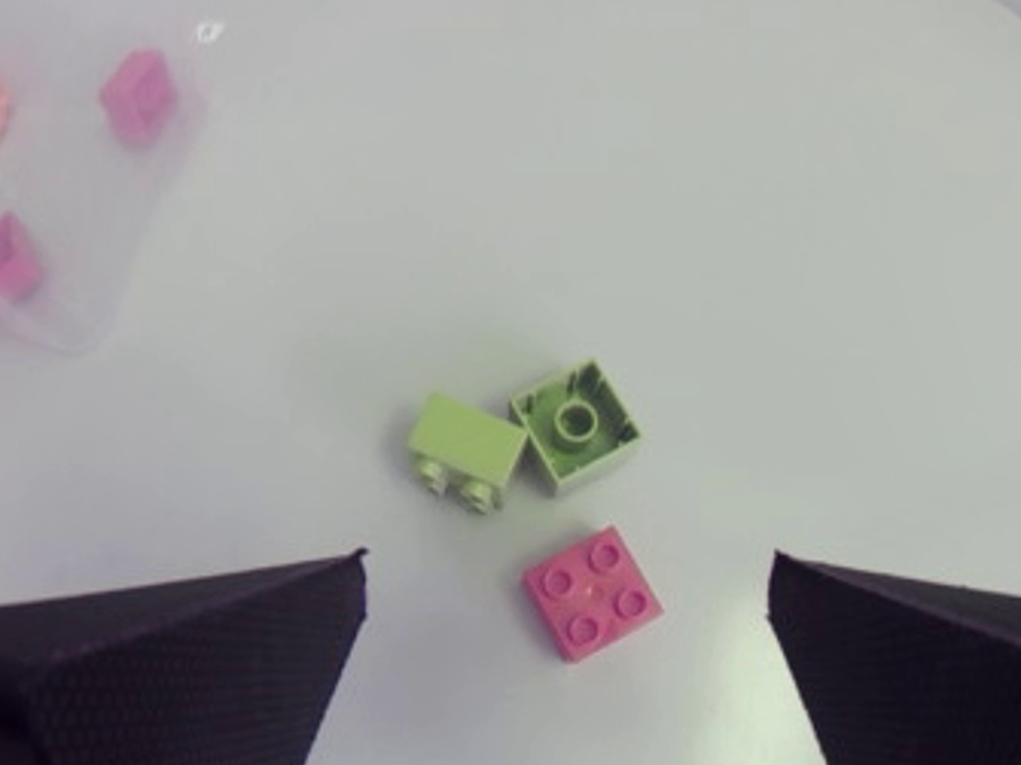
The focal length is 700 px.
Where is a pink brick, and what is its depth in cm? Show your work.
Pixel: (586, 583)
Edge pixels: (543, 621), (638, 568)
Apparent size = sqrt((638 - 543)^2 + (621 - 568)^2) = 109 px
Real size ≈ 3.3 cm
Distance from the camera = focal length * real size / apparent size = 700 * 3.3 / 109 = 21.2 cm
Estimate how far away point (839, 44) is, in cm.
33.4
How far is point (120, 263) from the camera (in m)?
0.236
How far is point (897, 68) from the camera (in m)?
0.333
